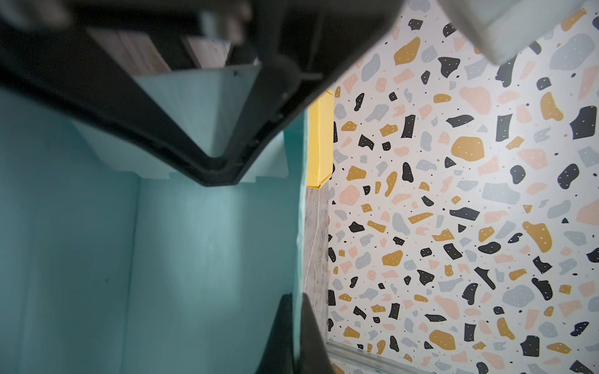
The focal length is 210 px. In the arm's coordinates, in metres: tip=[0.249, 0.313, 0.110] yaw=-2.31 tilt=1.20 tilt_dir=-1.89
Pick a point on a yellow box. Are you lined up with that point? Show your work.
Yellow box: at (321, 118)
Where the gripper would land if lowered vertically: (197, 279)
Gap right in the image ≈ 0.250 m
Gap up in the image ≈ 0.130 m
Image right, in the arm's axes = (cos(yaw), sin(yaw)) = (cos(-2.31), sin(-2.31)) = (-0.674, -0.739)
Image up, in the arm's axes = (-sin(yaw), cos(yaw)) = (0.739, -0.674)
Move = gap right * image right + gap up * image up = 0.250 * (-0.674, -0.739) + 0.130 * (0.739, -0.674) = (-0.072, -0.272) m
New position = tip + move = (0.249, 0.313) + (-0.072, -0.272) = (0.177, 0.041) m
Length of the move = sqrt((-0.072)^2 + (-0.272)^2) = 0.281 m
Lined up (within 0.02 m)? 0.281 >= 0.02, so no
